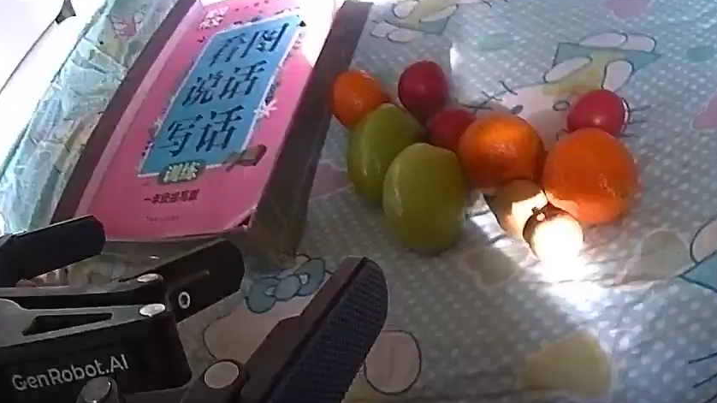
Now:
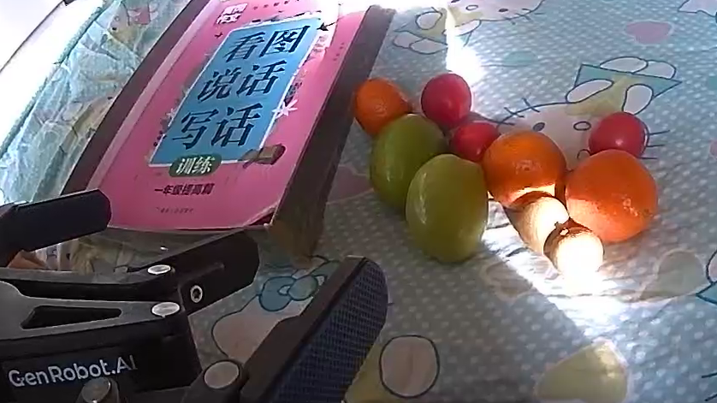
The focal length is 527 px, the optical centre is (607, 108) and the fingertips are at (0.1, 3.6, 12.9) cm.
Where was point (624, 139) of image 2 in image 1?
[603, 116]
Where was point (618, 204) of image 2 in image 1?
[595, 185]
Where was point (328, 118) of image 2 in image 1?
[306, 115]
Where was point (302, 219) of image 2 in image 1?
[283, 218]
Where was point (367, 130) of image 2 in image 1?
[345, 124]
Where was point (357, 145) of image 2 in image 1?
[336, 140]
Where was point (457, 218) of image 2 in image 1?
[433, 208]
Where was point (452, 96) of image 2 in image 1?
[428, 83]
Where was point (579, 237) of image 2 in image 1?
[557, 221]
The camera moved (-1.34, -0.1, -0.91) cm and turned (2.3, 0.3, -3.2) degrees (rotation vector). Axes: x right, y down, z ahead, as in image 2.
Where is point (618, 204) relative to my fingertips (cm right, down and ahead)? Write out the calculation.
Same point in image 1: (595, 185)
Lens distortion: small
Without the rotation = (595, 185) rotated by (-2.3, -0.3, 3.2) degrees = (587, 206)
Disparity in x = 587 - 618 = -31 px
Pixels from centre = 587 - 607 = -20 px
Depth = (focal length · move right - pixels from centre · move ahead) / disparity = (527 · (-1.34) - (-20) · (-0.91)) / (-31) = (-706.18 - 18.2) / (-31) = -724.38 / (-31) = 23.4 cm
Right of the camera = (x - centre x) · depth / focal length = (618 - 607) · 23.4 / 527 = 0.5 cm
Down from the camera = (y - centre y) · depth / focal length = (204 - 108) · 23.4 / 527 = 4.3 cm
From the fingertips = (right, down, depth) - fingertips = (0.5, 4.3, 23.4) - (0.1, 3.6, 12.9) = (0.4, 0.7, 10.5) cm
Would closing now pinch that exact spot? no
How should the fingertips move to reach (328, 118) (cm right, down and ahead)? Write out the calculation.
Same point in image 1: (306, 115)
Lens distortion: too large to triangulate
Depth by eye ≈ 27.1 cm
Right of the camera ≈ -16.0 cm
Down from the camera ≈ 0.6 cm
From the fingertips = (right, down, depth) - fingertips = (-16.0, 0.6, 27.1) - (0.1, 3.6, 12.9) = (-16.1, -3.0, 14.2) cm
Would closing now pinch that exact spot? no
